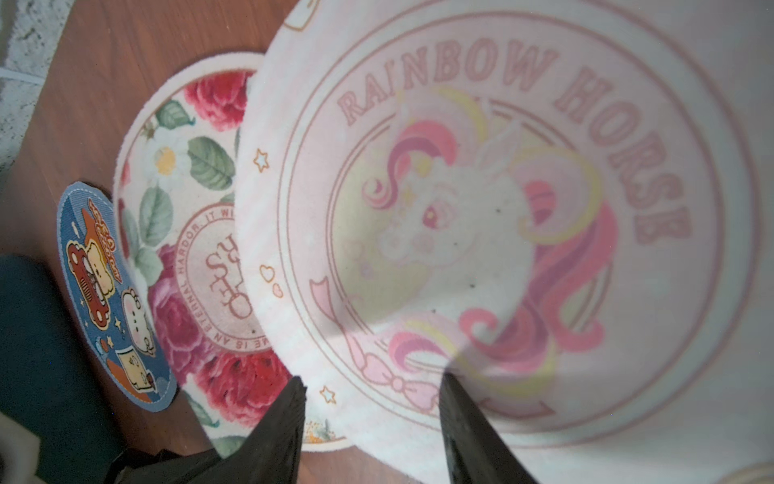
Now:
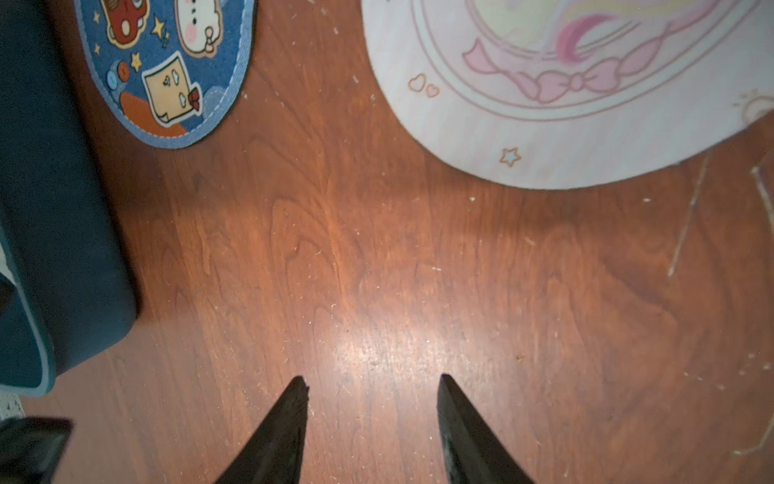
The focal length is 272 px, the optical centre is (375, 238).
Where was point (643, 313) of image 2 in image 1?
out of view
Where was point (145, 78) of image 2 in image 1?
[118, 354]
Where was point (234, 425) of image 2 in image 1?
out of view
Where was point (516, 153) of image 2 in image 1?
out of view
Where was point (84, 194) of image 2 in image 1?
[94, 435]
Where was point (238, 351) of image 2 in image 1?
out of view
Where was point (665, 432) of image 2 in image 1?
out of view
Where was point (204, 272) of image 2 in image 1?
out of view
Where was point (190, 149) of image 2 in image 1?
[158, 412]
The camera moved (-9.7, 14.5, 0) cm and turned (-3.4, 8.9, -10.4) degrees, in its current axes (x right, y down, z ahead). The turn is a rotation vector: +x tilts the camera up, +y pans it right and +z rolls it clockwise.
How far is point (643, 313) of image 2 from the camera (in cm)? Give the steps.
Match in image 1: out of view, so can't triangulate
Estimated depth ≈ 12.1 cm
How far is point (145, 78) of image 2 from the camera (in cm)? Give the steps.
Match in image 1: (118, 354)
Lens distortion: small, but non-square pixels can throw off triangulation
Estimated depth ≈ 19.8 cm
